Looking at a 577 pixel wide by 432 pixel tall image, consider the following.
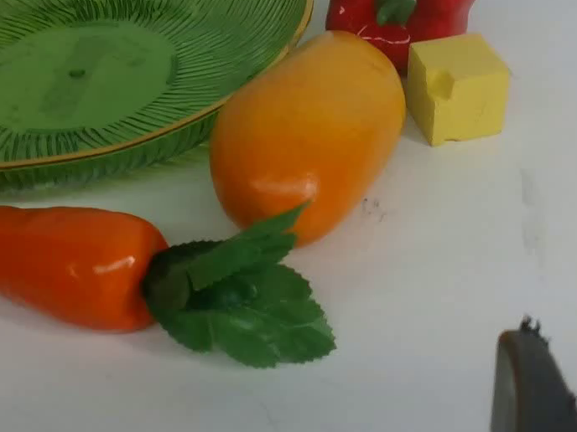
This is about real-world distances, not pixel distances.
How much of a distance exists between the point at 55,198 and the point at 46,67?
0.350 feet

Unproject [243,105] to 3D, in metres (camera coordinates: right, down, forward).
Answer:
(-0.017, -0.042, 0.286)

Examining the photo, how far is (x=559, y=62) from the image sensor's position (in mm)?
381

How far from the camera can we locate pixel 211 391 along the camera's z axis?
0.25 metres

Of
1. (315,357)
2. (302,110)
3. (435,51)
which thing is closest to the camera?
(315,357)

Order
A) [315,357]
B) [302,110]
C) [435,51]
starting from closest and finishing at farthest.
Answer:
1. [315,357]
2. [302,110]
3. [435,51]

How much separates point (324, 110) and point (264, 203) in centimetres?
4.2

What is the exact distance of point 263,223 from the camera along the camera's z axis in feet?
0.81

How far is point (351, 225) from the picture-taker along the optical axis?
1.007 ft

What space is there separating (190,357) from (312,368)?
4.2 centimetres

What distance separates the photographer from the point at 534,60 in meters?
0.38

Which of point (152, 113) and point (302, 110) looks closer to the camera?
point (302, 110)

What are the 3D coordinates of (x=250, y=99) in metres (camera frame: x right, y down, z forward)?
(-0.014, -0.044, 0.286)

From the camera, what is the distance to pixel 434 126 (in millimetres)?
331

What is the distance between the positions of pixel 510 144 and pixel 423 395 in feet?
0.45

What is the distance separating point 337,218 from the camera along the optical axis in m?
0.28

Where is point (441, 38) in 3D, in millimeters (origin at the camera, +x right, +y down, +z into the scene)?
(72, -84, 355)

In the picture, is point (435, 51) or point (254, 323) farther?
point (435, 51)

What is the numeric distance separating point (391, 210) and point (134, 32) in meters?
0.20

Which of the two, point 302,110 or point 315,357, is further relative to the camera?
point 302,110

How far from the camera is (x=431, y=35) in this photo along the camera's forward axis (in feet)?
1.16

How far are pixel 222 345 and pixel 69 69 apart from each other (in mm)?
223

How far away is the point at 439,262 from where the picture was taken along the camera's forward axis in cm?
28.9
